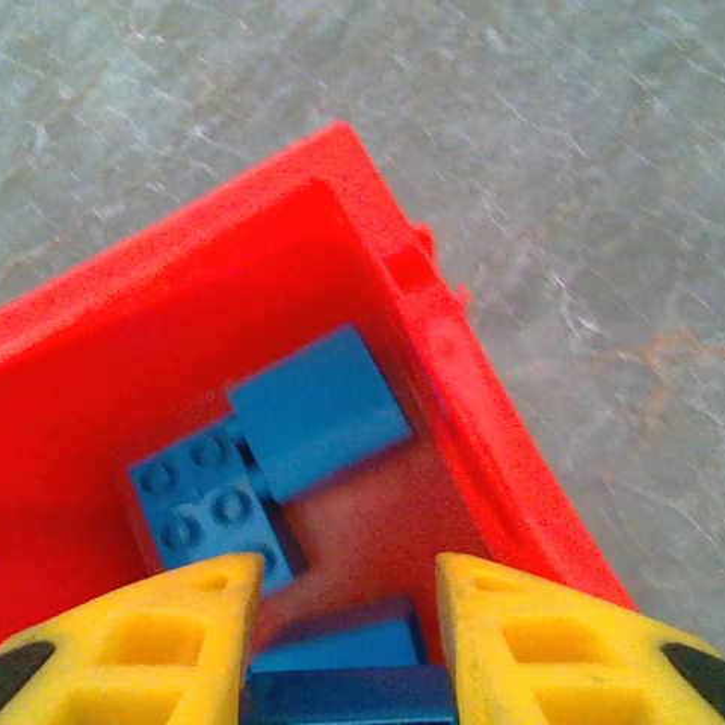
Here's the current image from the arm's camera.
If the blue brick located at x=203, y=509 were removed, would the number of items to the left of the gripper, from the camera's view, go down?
yes

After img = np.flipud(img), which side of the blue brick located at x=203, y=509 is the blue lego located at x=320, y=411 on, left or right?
right

